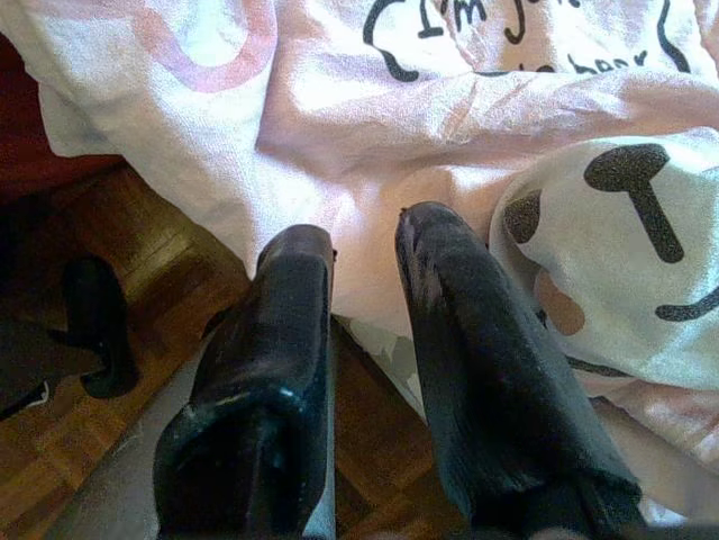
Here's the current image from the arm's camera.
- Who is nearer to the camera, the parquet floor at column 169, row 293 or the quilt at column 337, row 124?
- the quilt
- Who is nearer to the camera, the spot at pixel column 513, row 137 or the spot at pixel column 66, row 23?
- the spot at pixel column 66, row 23
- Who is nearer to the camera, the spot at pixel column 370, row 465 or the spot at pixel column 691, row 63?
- the spot at pixel column 691, row 63
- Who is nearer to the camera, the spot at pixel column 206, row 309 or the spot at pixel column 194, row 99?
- the spot at pixel column 194, row 99
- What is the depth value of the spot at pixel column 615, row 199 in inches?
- 4.3 in
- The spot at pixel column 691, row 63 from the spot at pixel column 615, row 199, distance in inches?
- 4.8 in
